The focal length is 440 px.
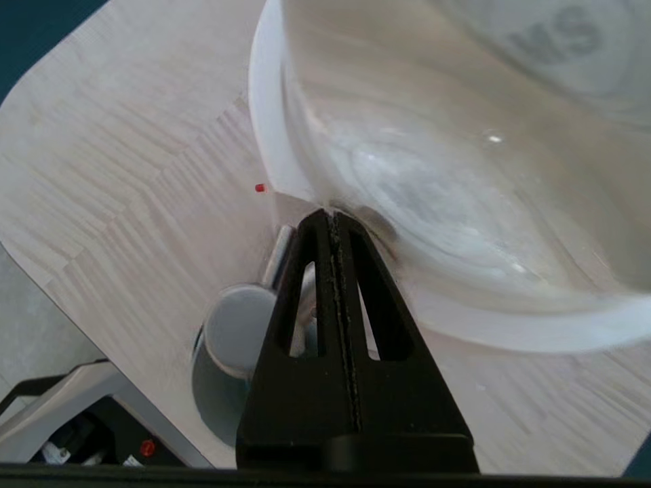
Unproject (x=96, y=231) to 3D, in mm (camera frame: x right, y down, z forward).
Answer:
(-211, -12, 385)

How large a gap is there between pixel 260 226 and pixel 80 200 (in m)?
0.172

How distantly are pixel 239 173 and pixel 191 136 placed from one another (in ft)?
0.202

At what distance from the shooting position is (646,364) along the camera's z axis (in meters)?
0.387

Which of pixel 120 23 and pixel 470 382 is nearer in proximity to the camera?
pixel 470 382

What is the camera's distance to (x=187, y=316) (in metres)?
0.372

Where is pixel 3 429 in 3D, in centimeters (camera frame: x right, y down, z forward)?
(-65.3, 37.6, 82.2)

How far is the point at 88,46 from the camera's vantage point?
42.9 centimetres

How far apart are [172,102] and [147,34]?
0.084m

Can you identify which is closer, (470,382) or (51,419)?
(470,382)

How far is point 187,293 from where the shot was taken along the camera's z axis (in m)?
0.377

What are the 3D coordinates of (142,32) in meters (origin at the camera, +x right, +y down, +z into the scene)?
(-0.190, -0.219, 0.436)

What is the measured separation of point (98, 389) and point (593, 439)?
0.834 meters

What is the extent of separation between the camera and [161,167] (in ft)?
1.323

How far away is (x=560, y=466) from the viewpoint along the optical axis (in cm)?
36.2

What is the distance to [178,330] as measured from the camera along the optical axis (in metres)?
0.369

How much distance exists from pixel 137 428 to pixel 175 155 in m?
0.663

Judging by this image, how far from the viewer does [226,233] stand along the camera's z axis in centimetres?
39.2

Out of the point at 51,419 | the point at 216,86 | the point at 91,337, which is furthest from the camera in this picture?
the point at 51,419

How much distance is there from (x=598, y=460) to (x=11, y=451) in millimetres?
974

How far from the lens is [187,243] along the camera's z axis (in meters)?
0.388

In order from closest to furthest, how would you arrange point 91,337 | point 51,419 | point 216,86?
point 91,337 → point 216,86 → point 51,419

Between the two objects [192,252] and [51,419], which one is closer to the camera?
[192,252]
